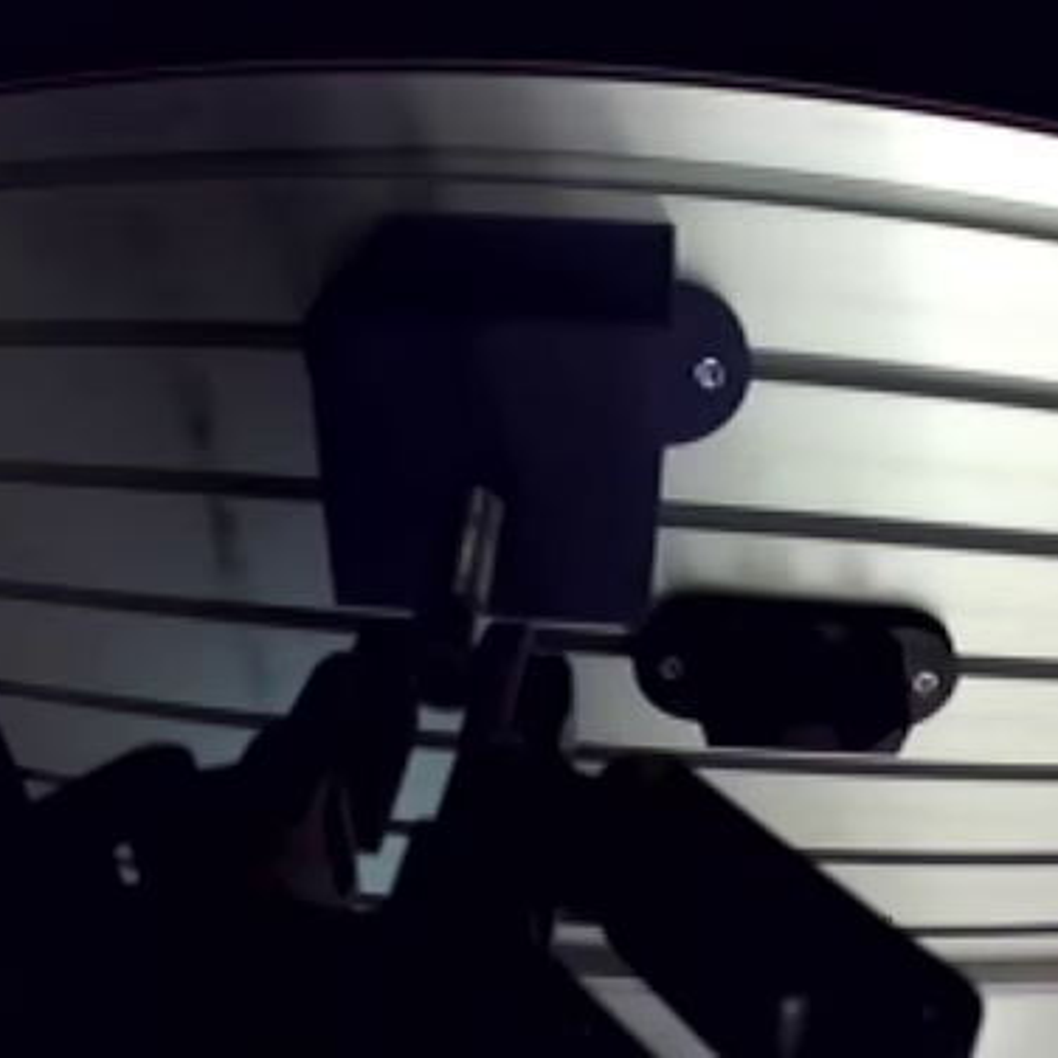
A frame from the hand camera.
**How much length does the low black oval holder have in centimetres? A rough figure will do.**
It's about 10cm long.

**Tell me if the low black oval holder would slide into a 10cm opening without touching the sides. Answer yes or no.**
Yes

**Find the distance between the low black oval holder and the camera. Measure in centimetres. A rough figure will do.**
The low black oval holder sits about 33cm away.

